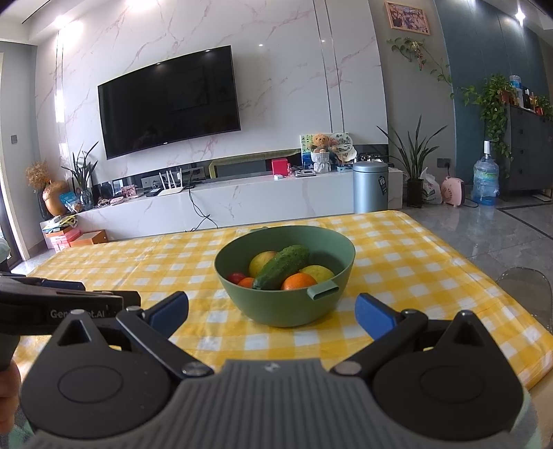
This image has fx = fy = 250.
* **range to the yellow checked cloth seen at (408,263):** 43 cm
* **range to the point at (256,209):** 189 cm
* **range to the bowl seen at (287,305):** 28 cm
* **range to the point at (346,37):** 161 cm
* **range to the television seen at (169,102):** 172 cm
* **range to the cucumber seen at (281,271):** 32 cm
